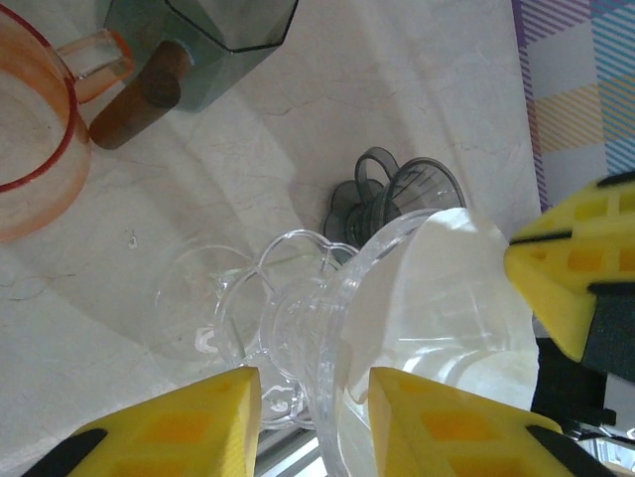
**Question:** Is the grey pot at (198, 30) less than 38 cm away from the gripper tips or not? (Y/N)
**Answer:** Y

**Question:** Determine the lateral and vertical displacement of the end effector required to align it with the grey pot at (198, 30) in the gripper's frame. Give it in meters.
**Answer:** left 0.053 m; up 0.081 m

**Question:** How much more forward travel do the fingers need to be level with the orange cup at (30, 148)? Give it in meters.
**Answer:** 0.149 m

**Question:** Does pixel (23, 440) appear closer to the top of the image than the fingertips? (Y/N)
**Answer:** N

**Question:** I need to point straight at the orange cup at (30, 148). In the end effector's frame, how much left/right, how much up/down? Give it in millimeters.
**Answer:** left 158 mm; up 24 mm

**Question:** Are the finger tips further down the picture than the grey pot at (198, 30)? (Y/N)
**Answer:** Y

